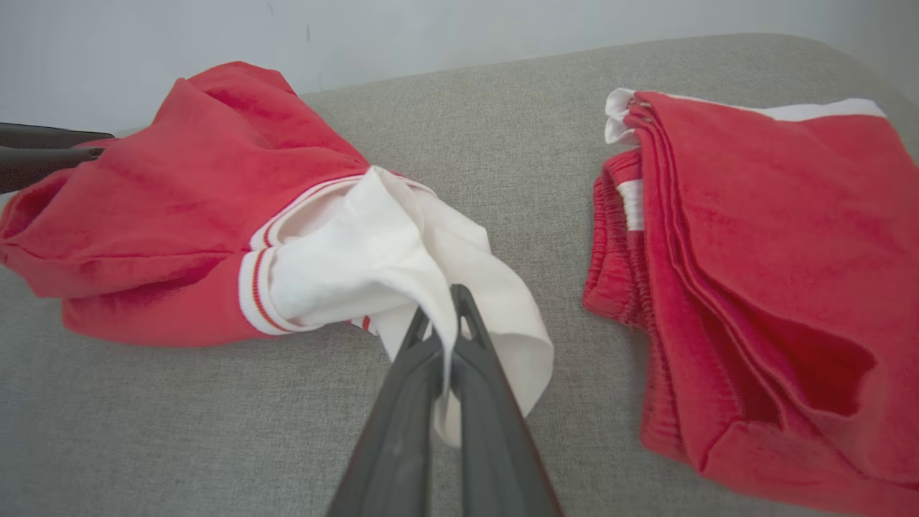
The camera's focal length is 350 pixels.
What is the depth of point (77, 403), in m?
0.17
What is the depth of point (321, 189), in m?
0.13
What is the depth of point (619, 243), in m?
0.14
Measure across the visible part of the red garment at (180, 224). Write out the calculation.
Real size ≈ 16.4 cm
Edges: (75, 330), (303, 102)
Apparent size = sqrt((303 - 75)^2 + (330 - 102)^2) = 322 px
